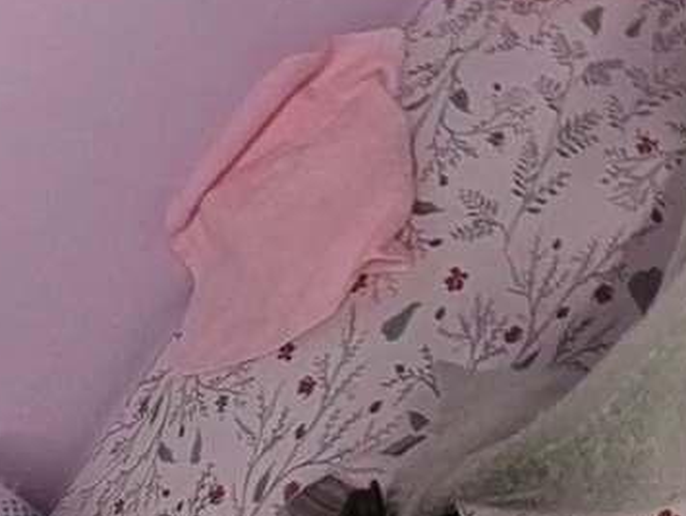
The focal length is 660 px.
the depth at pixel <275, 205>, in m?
0.520 meters.
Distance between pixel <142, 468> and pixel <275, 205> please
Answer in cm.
24.8 centimeters.
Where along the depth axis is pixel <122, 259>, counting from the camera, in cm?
55.9 centimeters.
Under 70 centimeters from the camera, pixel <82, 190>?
Yes.
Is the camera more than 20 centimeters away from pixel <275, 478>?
Yes.
